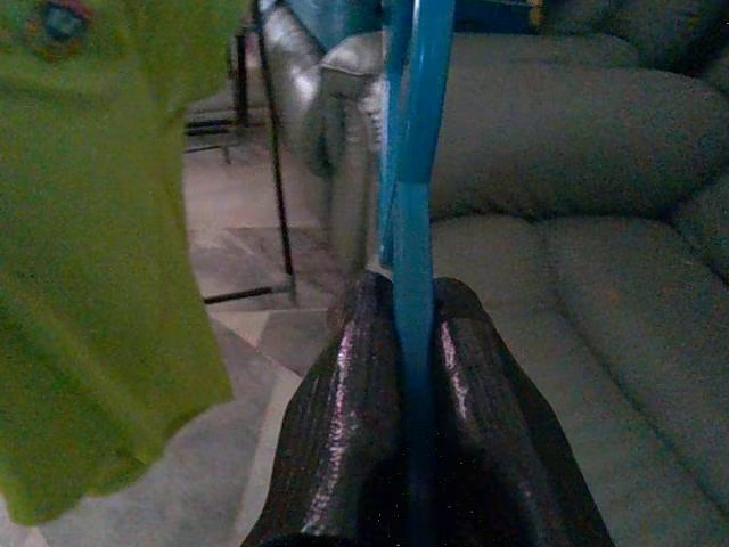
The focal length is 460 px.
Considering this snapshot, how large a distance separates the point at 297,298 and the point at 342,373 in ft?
3.300

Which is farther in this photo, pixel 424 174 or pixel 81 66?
pixel 81 66

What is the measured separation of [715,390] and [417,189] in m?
0.523

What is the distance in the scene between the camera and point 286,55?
2.999ft

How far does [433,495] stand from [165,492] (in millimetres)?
807

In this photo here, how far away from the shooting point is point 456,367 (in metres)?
0.066

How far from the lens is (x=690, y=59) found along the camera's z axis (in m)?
0.832

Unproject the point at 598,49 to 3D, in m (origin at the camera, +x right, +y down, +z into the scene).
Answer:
(0.412, -0.386, 0.803)

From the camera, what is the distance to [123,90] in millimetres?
345

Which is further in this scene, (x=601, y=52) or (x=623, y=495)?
(x=601, y=52)

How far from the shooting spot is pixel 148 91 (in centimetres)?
37.5

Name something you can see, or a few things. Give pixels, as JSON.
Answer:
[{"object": "sofa", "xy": [570, 171]}, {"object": "hanger", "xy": [409, 227]}]

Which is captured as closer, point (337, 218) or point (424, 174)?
point (424, 174)

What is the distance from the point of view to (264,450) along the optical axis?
2.616ft

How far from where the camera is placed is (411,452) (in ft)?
0.220

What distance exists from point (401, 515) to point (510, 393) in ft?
0.073

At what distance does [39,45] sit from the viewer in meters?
0.282

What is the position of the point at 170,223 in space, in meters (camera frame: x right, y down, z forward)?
(-0.176, -0.041, 0.417)
